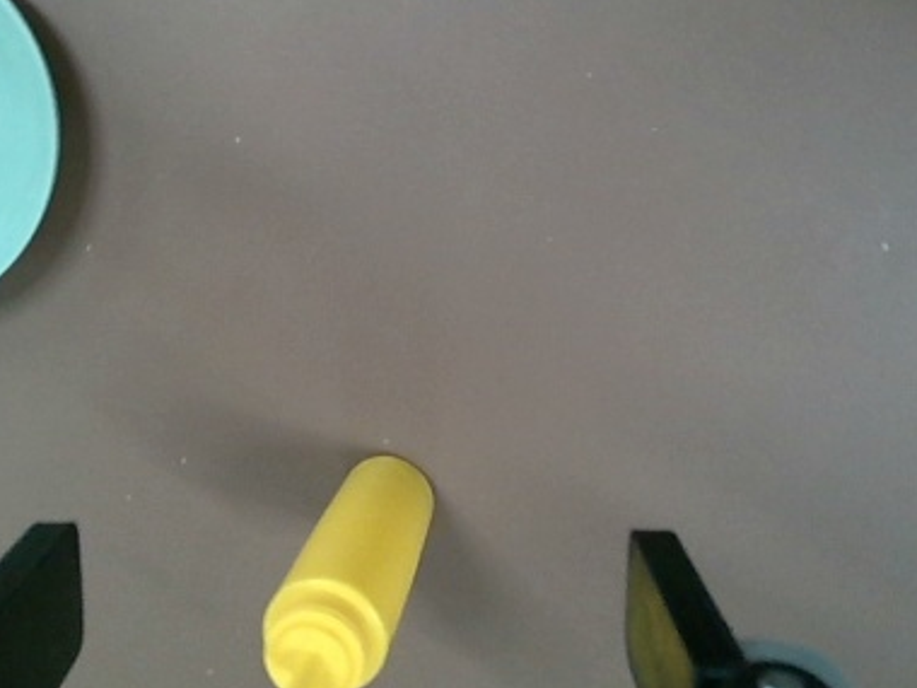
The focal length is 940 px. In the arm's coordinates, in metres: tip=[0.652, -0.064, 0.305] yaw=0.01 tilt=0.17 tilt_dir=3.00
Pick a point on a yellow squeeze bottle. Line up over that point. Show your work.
Yellow squeeze bottle: at (329, 626)
Going straight down, the gripper lands at: (500, 272)
Gap right in the image ≈ -0.053 m
Gap up in the image ≈ -0.109 m
Image right, in the arm's axes = (cos(yaw), sin(yaw)) = (cos(0.01), sin(0.01)) = (1.000, 0.010)
Image up, in the arm's axes = (-sin(yaw), cos(yaw)) = (-0.010, 1.000)
Move = gap right × image right + gap up × image up = -0.053 × (1.000, 0.010) + (-0.109) × (-0.010, 1.000) = (-0.052, -0.110) m
Target = tip + move = (0.652, -0.064) + (-0.052, -0.110) = (0.600, -0.174) m
Length of the move = √((-0.052)² + (-0.110)²) = 0.122 m
Lined up before the move (within 0.02 m)? 0.122 ≥ 0.02, so no
